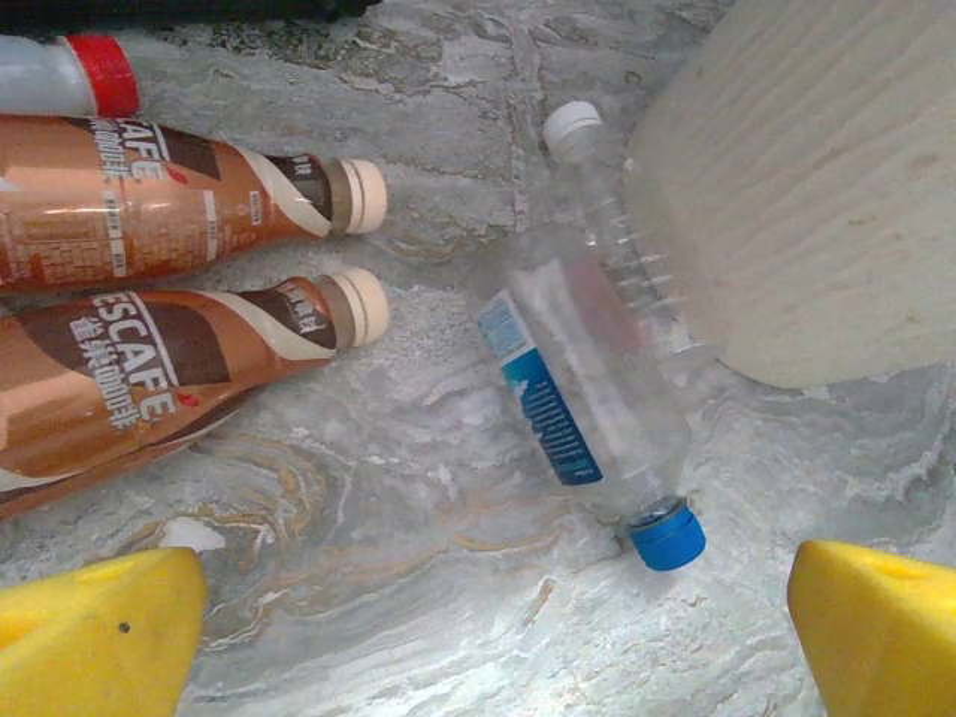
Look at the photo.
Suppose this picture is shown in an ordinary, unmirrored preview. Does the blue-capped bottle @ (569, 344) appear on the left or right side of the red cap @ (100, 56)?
Right
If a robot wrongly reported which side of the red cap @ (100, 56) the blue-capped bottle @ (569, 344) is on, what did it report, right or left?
Left
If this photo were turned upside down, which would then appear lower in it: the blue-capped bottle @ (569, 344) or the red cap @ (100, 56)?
The red cap
